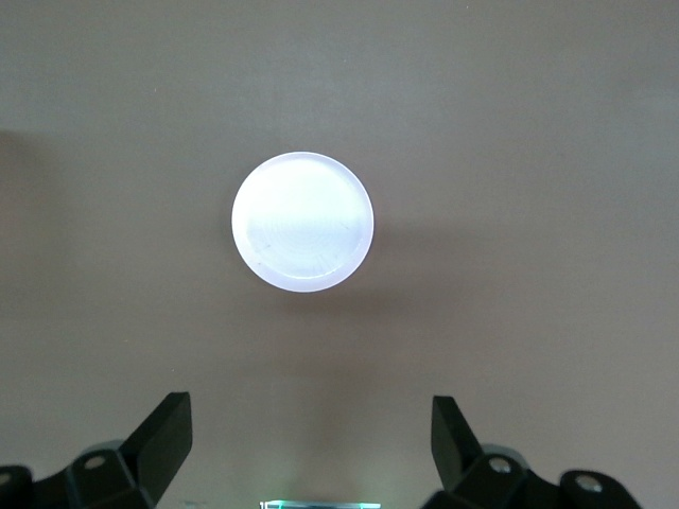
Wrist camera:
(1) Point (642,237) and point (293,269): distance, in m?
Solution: 0.483 m
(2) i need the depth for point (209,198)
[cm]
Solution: 54.4 cm
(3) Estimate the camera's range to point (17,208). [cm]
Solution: 54.5 cm
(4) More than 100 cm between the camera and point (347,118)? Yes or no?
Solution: no
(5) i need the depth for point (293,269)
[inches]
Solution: 22.1 in
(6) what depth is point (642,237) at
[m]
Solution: 0.561 m
